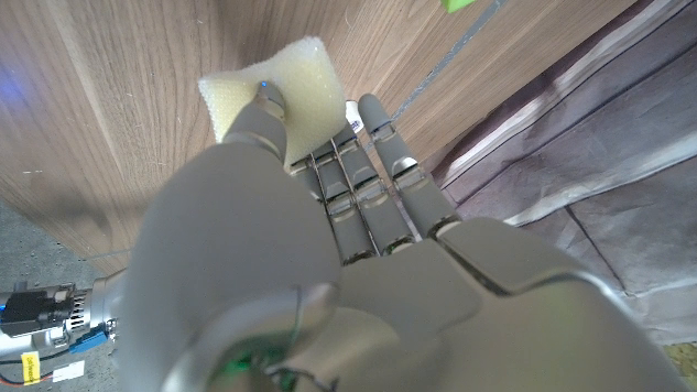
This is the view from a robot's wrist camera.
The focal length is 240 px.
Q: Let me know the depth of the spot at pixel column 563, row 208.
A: It's about 46.0 centimetres away.
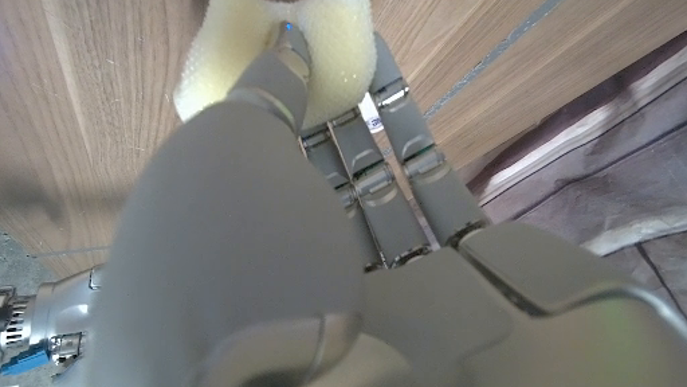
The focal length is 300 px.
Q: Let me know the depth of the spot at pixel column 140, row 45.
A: It's about 20.6 centimetres away.
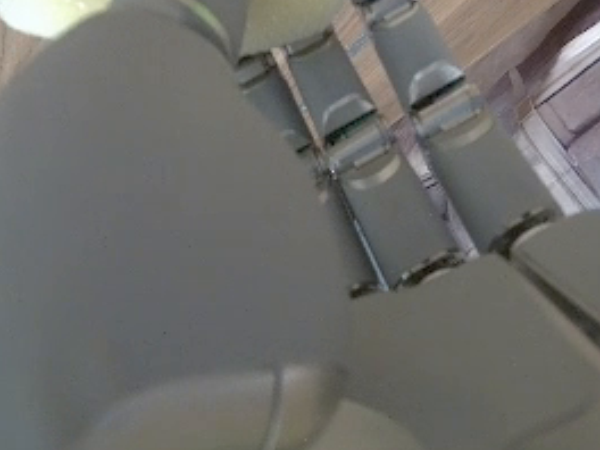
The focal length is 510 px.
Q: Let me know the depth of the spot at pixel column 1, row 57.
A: It's about 31.3 centimetres away.
